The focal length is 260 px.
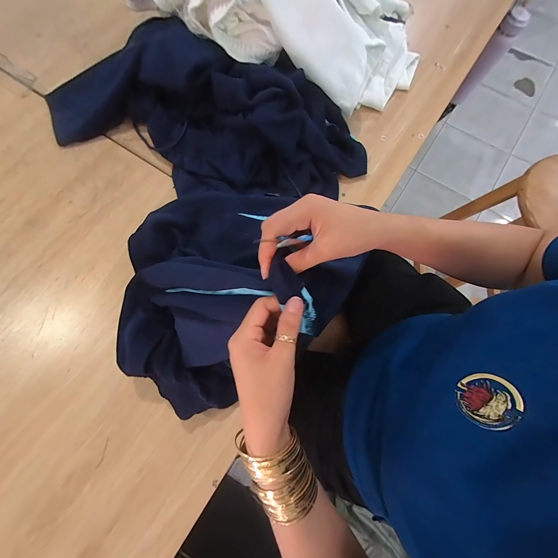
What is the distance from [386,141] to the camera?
0.503 m

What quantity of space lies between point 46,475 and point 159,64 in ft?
2.071

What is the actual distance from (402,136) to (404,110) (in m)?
0.064

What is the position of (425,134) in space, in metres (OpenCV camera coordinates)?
(0.290, -0.287, 0.509)

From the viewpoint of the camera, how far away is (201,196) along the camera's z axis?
41.6 centimetres

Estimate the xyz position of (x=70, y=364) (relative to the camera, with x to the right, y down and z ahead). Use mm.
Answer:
(-322, 132, 395)

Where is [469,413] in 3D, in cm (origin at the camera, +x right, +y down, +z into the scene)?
(13.5, 9.5, 18.1)

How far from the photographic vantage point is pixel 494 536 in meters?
0.138

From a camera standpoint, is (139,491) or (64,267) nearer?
(139,491)

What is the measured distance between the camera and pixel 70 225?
0.457 meters

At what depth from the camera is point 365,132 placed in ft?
1.664

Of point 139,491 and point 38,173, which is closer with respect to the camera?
point 139,491

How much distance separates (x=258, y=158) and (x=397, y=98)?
33.6cm

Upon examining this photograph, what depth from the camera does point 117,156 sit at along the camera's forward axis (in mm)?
495

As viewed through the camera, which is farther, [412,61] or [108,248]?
[412,61]

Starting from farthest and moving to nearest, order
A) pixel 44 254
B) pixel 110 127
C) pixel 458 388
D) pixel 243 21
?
pixel 110 127
pixel 44 254
pixel 243 21
pixel 458 388

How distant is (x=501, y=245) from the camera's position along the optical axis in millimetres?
280

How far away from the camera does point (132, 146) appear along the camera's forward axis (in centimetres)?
50.3

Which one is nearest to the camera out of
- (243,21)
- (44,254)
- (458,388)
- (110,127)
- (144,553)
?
(458,388)

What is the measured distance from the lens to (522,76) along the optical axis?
1570 mm

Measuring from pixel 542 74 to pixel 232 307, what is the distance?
8.140 ft

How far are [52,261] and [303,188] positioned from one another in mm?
452

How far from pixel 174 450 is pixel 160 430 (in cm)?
3.4
